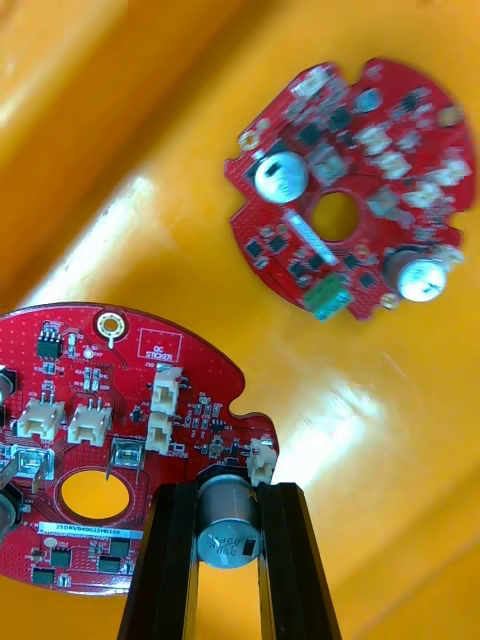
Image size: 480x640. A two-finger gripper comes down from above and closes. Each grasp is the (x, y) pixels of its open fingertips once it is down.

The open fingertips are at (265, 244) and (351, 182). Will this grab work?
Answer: No

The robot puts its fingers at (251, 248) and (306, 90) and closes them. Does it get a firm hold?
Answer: Yes

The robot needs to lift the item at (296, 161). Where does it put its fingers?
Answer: [[237, 208], [323, 139]]

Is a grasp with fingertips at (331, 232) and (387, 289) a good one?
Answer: No

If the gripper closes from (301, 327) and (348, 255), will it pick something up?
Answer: Yes

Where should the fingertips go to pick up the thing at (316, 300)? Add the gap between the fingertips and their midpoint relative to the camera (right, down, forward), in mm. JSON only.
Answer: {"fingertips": [[301, 266], [348, 320]], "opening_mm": 31, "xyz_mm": [38, -6, 158]}

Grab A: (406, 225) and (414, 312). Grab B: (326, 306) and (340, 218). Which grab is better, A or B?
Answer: A

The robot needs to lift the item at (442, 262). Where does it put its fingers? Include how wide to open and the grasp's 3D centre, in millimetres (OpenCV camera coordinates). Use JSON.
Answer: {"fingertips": [[403, 315], [440, 224]], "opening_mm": 38, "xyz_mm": [74, -15, 152]}

